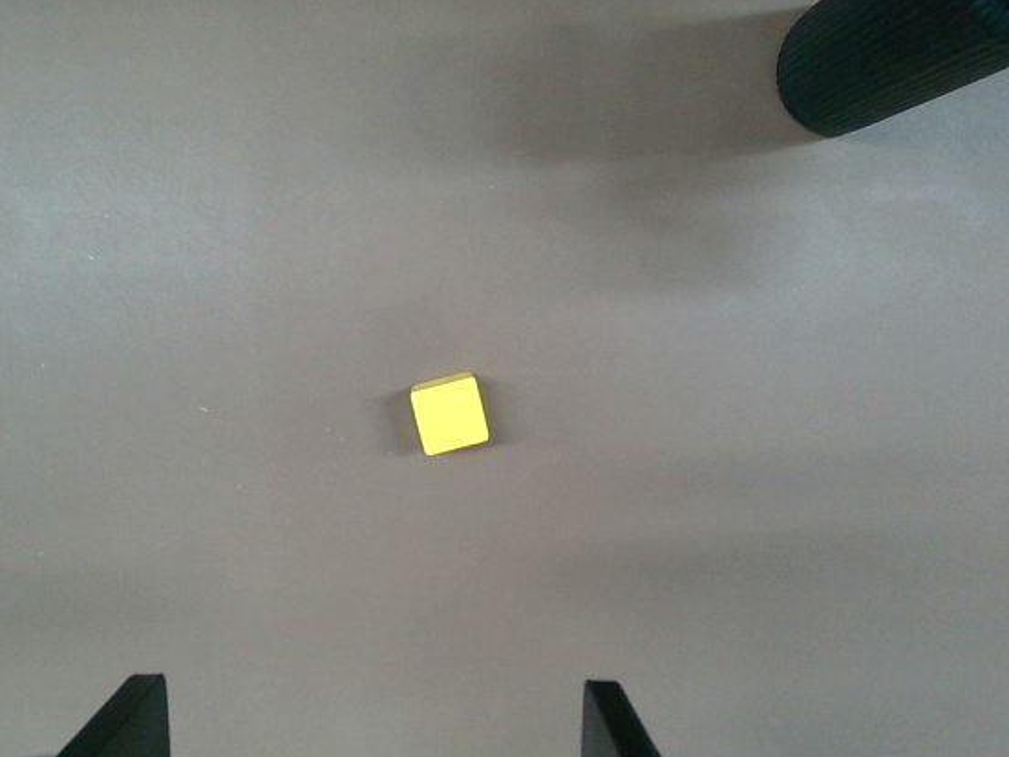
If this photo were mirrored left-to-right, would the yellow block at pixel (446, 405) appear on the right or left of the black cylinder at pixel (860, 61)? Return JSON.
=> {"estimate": "right"}
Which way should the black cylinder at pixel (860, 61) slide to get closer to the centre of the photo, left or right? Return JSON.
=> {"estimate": "left"}
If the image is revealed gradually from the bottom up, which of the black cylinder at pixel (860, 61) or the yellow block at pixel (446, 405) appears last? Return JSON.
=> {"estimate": "the black cylinder"}
